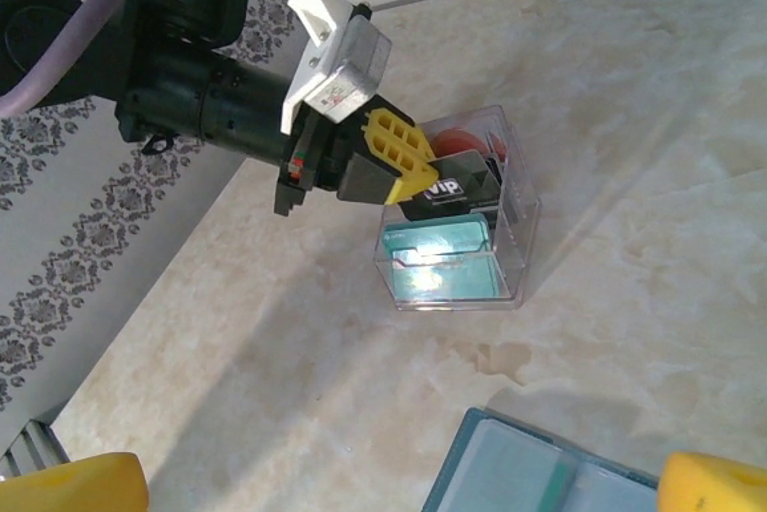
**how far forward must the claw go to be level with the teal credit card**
~27.4 centimeters

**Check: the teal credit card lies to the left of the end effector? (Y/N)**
N

